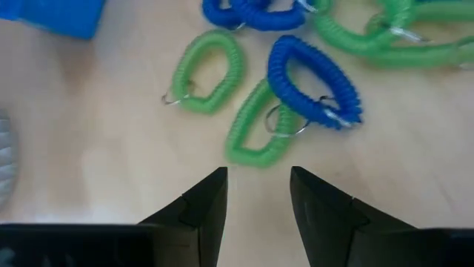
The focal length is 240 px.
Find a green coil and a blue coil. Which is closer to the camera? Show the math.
Green coil: pixel (215, 39), depth ≈ 15.5 cm
Blue coil: pixel (289, 47), depth ≈ 12.8 cm
Depths: 12.8 < 15.5
Closer to the camera: blue coil
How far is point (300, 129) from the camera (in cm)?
13.1
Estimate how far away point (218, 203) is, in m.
0.07
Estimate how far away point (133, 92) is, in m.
0.19
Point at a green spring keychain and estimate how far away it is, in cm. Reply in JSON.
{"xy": [455, 53], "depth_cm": 10.2}
